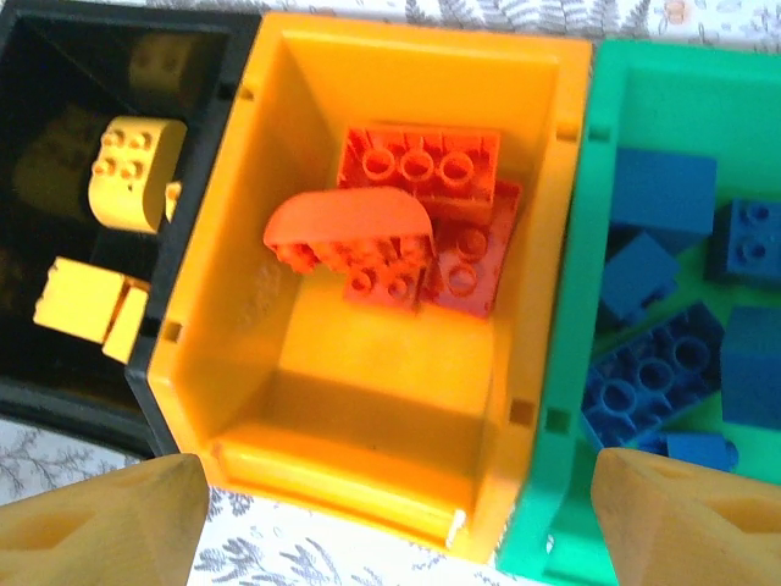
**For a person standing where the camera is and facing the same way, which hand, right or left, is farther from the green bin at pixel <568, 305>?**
left

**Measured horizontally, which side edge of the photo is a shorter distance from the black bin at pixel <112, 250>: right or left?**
left

